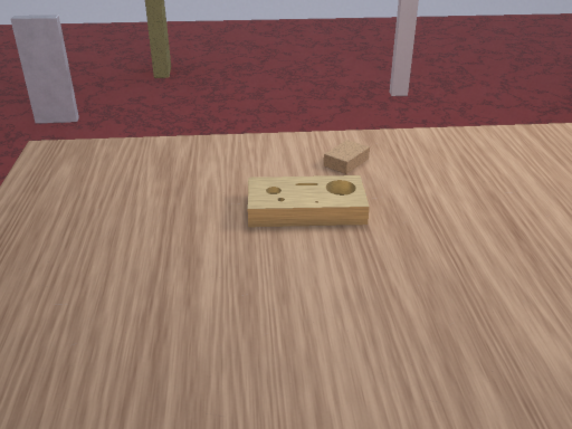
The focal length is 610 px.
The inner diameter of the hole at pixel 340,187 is 0.04 m.
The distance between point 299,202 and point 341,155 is 0.16 m.
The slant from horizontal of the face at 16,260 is 0 deg.
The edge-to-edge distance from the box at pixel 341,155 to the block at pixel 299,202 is 0.05 m.
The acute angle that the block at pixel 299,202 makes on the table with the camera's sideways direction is 2 deg.
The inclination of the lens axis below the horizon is 33 deg.
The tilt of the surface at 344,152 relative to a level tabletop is 0 deg.
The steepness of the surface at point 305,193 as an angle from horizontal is 0 deg.
